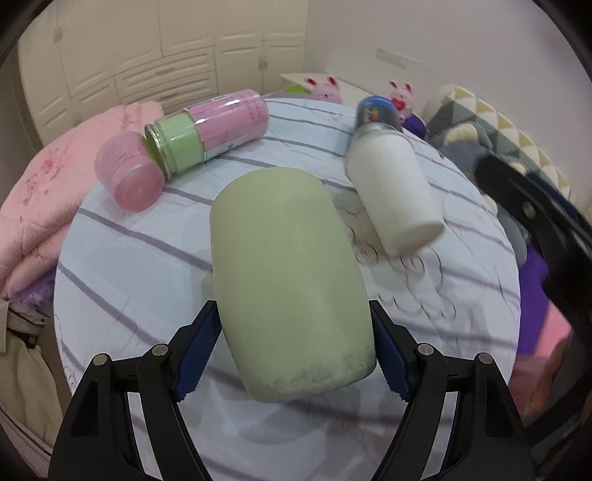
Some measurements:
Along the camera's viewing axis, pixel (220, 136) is 21.0cm out.
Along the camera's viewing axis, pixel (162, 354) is 6.7cm out.
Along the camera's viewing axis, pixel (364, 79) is 116.2cm out.
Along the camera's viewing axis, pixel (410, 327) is 14.0cm out.
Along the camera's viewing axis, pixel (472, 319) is 14.1cm out.
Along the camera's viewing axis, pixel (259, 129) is 24.0cm out.
